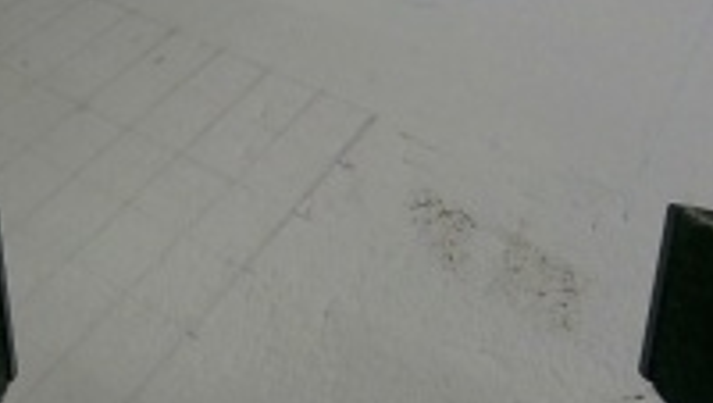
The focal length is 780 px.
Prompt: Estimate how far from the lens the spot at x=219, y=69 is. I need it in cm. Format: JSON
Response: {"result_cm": 25.3}

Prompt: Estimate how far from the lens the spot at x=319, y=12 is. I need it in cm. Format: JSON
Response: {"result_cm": 28.0}

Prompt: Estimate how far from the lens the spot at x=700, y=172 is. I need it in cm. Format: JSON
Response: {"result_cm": 24.3}

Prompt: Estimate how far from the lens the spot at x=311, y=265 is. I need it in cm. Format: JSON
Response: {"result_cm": 20.2}

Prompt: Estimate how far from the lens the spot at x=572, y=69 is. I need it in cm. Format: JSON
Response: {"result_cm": 27.1}

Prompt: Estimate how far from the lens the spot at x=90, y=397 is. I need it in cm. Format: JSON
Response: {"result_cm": 16.9}

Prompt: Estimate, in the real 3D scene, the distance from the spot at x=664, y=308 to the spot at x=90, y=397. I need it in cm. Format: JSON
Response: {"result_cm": 12.3}

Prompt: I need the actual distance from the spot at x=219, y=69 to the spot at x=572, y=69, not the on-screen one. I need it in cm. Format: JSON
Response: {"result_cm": 11.7}

